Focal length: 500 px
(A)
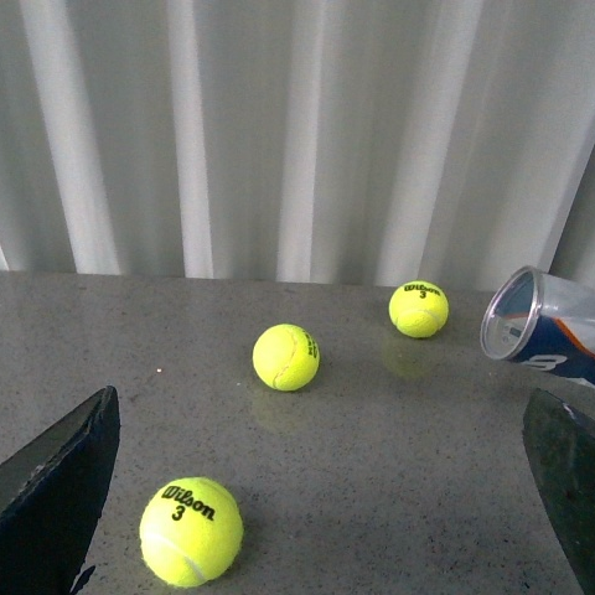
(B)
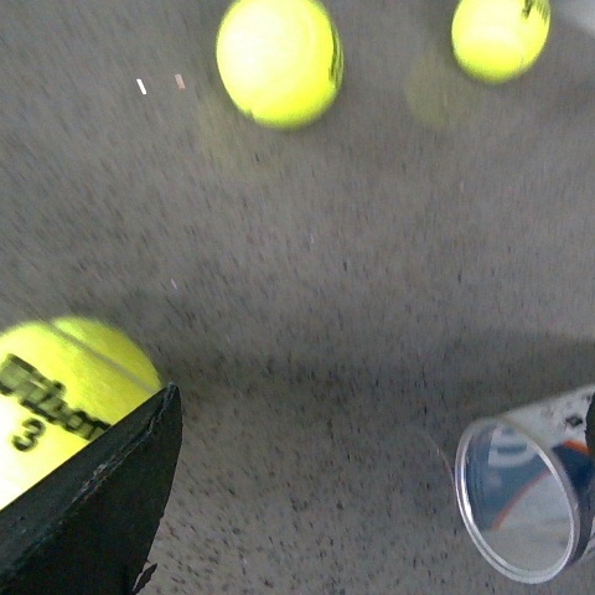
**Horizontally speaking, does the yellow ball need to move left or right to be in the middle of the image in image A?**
right

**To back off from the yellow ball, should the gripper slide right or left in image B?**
left

